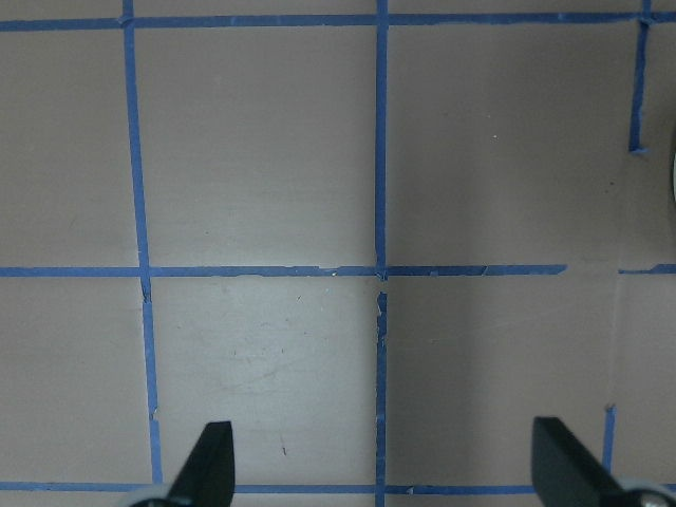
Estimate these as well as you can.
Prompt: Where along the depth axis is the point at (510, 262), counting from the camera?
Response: About 489 mm.

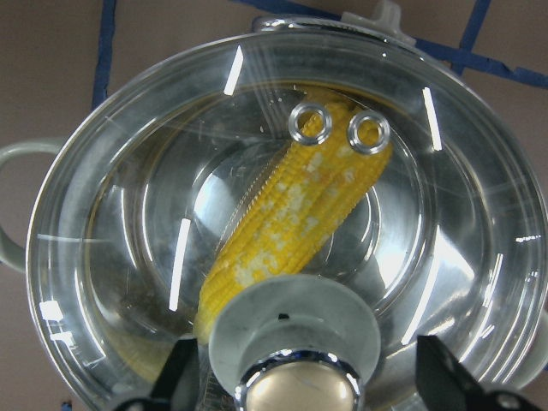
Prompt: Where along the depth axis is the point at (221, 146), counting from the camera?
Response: About 260 mm.

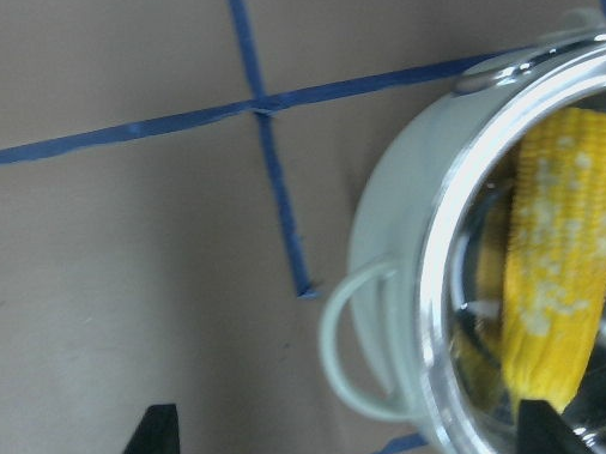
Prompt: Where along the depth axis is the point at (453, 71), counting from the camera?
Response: About 360 mm.

